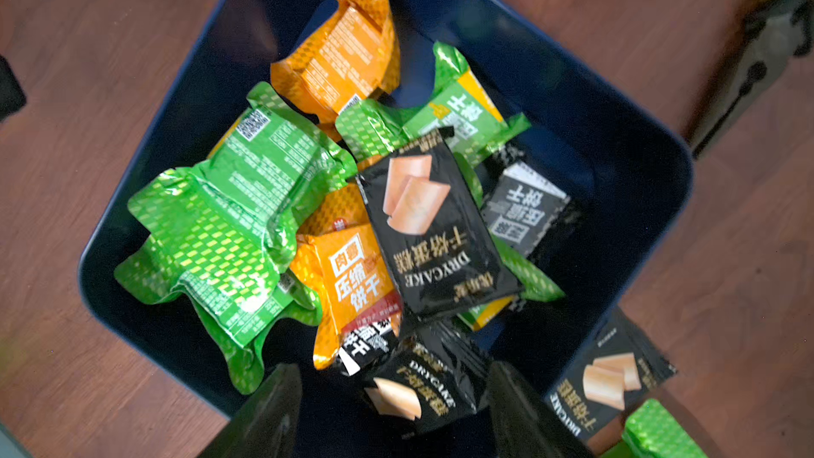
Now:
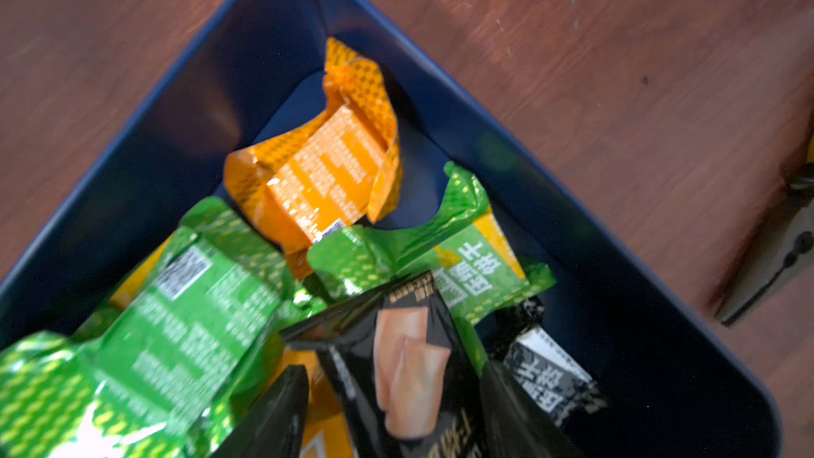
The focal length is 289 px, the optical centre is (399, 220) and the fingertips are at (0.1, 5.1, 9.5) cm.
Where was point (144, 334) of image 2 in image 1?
[234, 161]
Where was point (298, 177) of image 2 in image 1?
[323, 67]
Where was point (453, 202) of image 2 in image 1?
[442, 76]
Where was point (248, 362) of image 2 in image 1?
[302, 188]
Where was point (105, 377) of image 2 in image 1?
[213, 187]
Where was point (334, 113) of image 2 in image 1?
[344, 14]
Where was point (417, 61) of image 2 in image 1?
out of view
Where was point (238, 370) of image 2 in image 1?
[296, 190]
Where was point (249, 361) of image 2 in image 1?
[303, 187]
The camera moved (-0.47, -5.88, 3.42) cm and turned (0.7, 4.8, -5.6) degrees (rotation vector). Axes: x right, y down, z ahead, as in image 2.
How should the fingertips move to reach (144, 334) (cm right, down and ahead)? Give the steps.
In image 1: (234, 161)
Lens distortion: small
Without the rotation = (234, 161) rotated by (-0.7, -4.8, 5.6) degrees = (208, 144)
Disparity in y = 144 - 334 = -190 px
Pixels from centre = 144 - 220 = -76 px
Depth = (focal length × move down - pixels from centre × move ahead) / disparity = (289 × (-5.88) - (-76) × 3.42) / (-190) = (-1699.32 - (-259.92)) / (-190) = -1439.4 / (-190) = 7.6 cm
Right of the camera ≈ -6.7 cm
Down from the camera ≈ 2.8 cm
Offset = (right, down, depth) - fingertips = (-6.7, 2.8, 7.6) - (0.1, 5.1, 9.5) = (-6.8, -2.3, -1.9) cm
Is that point where the fingertips would close? no
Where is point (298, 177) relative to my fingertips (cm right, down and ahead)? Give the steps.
In image 1: (323, 67)
Lens distortion: small, but non-square pixels can throw off triangulation
Depth ≈ 10.3 cm
Right of the camera = (x - centre x) × depth / focal length = (298 - 399) × 10.3 / 289 = -3.6 cm
Down from the camera = (y - centre y) × depth / focal length = (177 - 220) × 10.3 / 289 = -1.5 cm
Offset = (right, down, depth) - fingertips = (-3.6, -1.5, 10.3) - (0.1, 5.1, 9.5) = (-3.7, -6.6, 0.8) cm
Is that point where the fingertips would close? no
